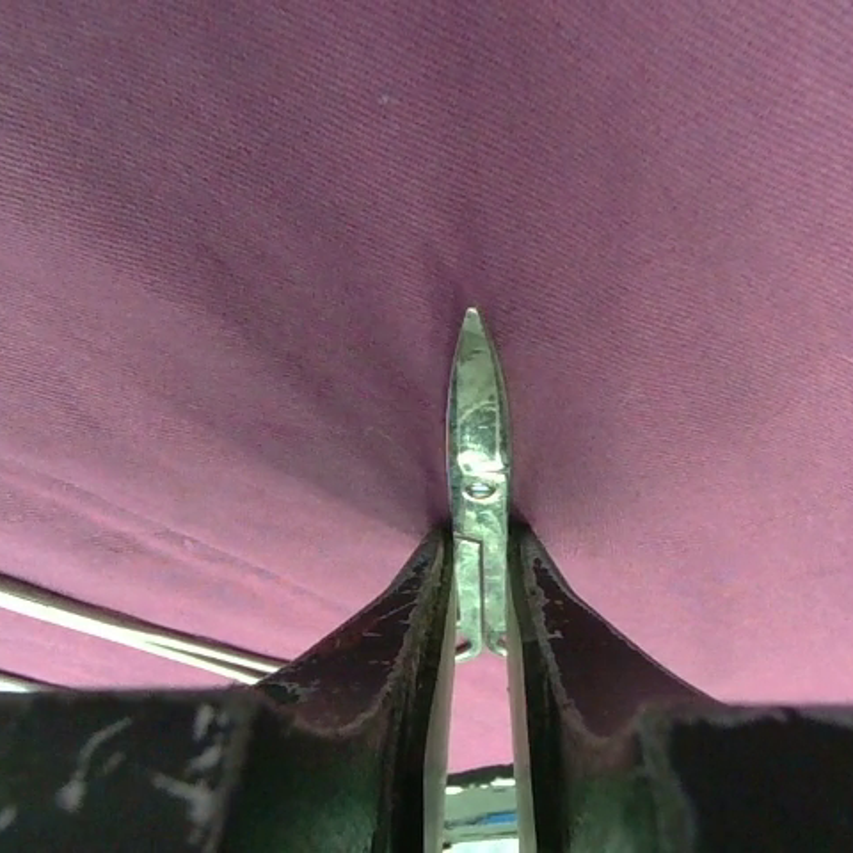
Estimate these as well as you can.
Give me the fingertip distance to the purple cloth located at <839, 235>. Spell it out.
nine centimetres
